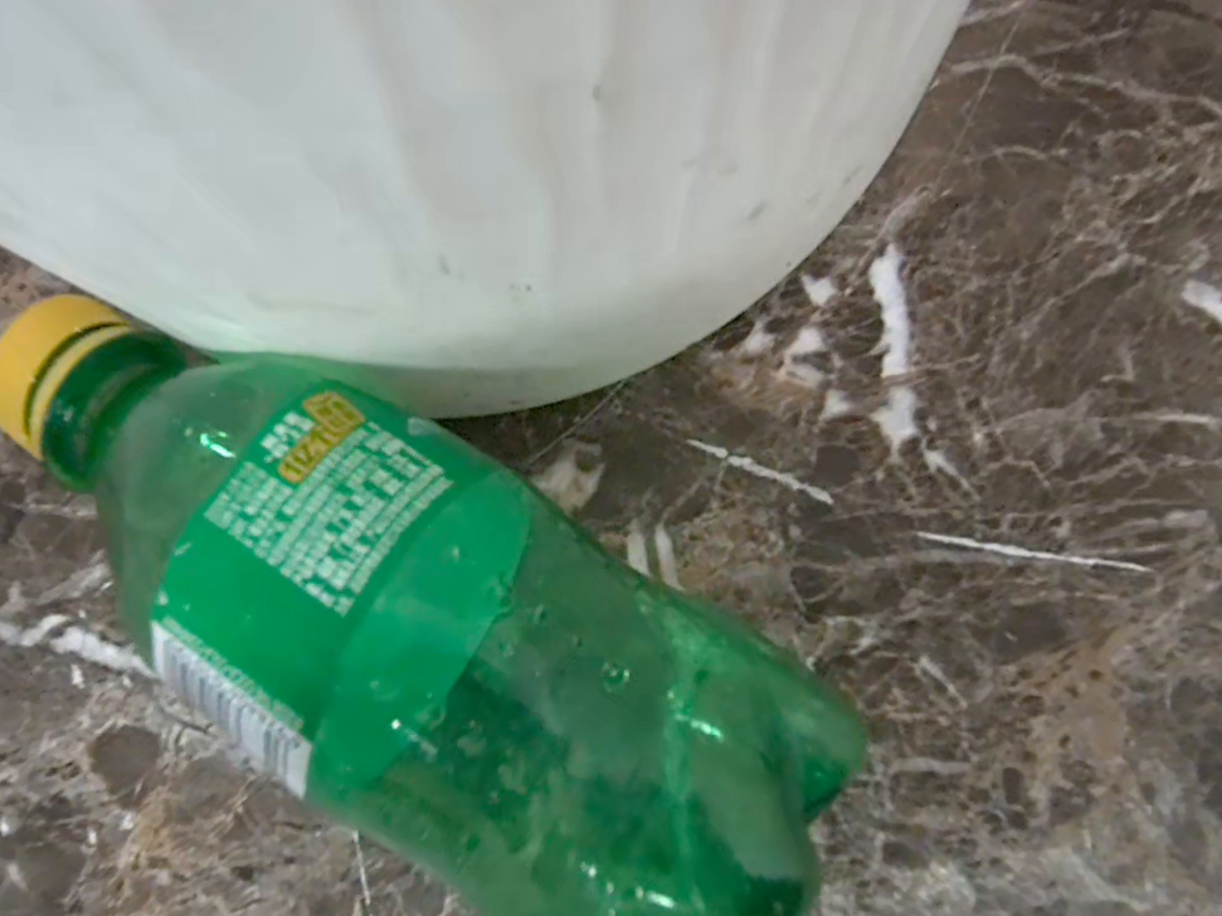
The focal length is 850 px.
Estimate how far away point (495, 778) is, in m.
0.114
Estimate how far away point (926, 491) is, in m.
0.164
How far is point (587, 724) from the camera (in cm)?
11.4
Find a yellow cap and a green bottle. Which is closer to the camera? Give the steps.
Yellow cap: at (29, 363), depth ~ 15.2 cm
Green bottle: at (558, 730), depth ~ 11.4 cm
Depths: 11.4 < 15.2
Answer: green bottle
